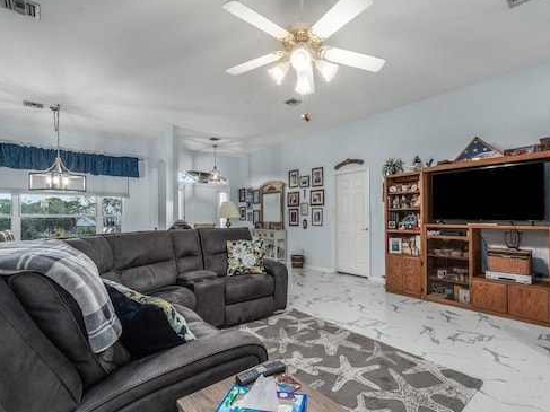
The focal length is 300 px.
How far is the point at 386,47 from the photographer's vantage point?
2.78 meters

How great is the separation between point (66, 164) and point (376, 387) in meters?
6.11

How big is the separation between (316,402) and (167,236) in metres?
2.57

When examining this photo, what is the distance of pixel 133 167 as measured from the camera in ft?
21.2

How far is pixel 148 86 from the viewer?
385 centimetres

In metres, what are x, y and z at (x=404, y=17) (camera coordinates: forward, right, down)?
(2.34, 1.06, -1.53)

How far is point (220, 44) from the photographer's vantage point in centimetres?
287

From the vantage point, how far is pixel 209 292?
288 cm

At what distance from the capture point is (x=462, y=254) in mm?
3435

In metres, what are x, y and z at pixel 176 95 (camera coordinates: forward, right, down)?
(4.11, -1.27, -1.46)

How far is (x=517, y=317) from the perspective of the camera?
285 centimetres

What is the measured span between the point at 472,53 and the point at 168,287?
3774mm

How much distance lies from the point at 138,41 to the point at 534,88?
13.5 feet

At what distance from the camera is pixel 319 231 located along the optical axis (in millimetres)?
5849

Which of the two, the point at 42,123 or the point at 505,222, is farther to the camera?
the point at 42,123

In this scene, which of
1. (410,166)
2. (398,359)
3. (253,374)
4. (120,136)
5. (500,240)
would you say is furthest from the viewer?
(120,136)

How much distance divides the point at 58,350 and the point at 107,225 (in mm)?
5946

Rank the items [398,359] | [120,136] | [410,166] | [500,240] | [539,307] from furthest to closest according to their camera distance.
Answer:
[120,136], [410,166], [500,240], [539,307], [398,359]

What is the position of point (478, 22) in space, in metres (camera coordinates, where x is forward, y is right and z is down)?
(2.36, 1.71, -1.54)

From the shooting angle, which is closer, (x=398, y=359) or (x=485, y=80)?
(x=398, y=359)

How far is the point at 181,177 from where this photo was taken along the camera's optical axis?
7.39 meters

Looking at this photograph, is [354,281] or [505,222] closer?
[505,222]

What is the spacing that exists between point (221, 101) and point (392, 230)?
3.03m
